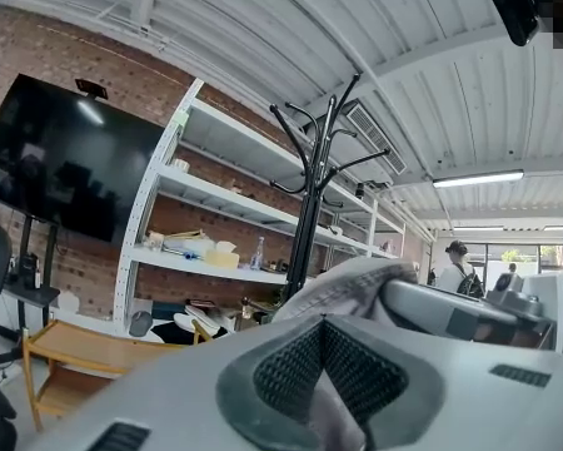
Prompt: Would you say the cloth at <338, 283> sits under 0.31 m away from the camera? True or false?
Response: true

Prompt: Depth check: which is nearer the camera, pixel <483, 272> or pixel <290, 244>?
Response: pixel <290, 244>

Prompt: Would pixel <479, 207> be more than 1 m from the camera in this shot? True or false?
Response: true

